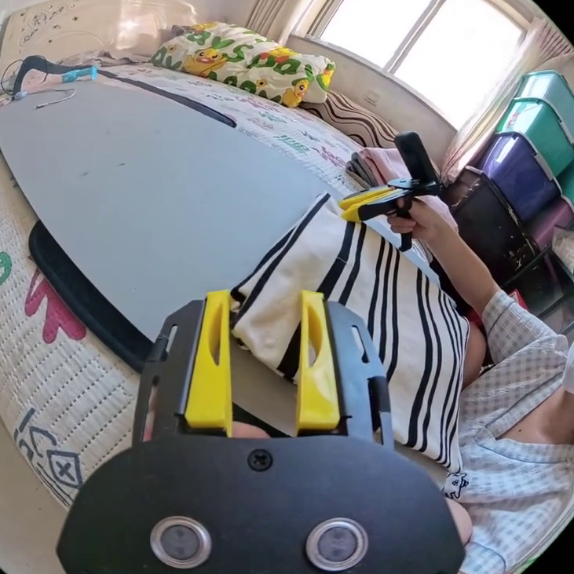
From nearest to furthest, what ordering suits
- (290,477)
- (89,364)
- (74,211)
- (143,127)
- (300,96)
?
1. (290,477)
2. (89,364)
3. (74,211)
4. (143,127)
5. (300,96)

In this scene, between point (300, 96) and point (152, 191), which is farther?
point (300, 96)

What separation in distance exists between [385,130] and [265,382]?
2011 mm

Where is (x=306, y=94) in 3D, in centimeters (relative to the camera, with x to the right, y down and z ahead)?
(18.3, -143.3, 126.9)

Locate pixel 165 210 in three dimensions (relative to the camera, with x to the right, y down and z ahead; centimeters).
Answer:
(-16.5, -10.5, 26.0)

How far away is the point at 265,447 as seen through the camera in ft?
0.157

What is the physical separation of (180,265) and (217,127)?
0.517m

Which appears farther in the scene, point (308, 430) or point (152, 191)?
point (152, 191)

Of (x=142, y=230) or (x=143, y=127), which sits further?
(x=143, y=127)

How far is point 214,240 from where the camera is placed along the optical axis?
27.1cm

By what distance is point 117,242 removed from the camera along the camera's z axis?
20.3 cm

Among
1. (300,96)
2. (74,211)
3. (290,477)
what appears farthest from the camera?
(300,96)

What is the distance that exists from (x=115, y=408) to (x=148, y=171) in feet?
1.139

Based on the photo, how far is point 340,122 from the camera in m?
1.463

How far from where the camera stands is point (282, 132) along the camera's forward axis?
2.386 ft

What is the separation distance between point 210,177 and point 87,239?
0.237 m

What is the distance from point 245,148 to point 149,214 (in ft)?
1.185

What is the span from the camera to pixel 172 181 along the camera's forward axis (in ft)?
0.979

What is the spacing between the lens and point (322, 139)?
90.6 cm

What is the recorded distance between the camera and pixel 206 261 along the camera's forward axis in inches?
9.75

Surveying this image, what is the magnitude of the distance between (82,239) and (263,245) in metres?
0.239

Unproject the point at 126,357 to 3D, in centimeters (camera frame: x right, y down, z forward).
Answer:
(-14.1, 6.4, 15.6)

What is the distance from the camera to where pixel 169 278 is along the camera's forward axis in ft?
0.700
